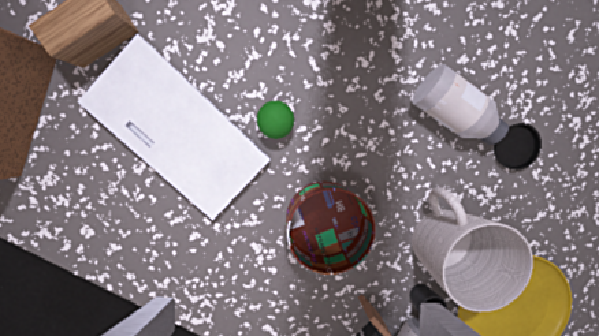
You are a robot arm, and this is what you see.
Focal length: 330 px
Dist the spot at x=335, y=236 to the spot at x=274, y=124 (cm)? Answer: 16 centimetres.
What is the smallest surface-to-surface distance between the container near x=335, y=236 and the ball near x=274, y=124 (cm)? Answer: 7 centimetres.
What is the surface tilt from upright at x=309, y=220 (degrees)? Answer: 90°.
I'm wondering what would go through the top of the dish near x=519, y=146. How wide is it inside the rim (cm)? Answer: 5 centimetres.
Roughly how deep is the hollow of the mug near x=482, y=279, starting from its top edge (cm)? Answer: 9 centimetres.
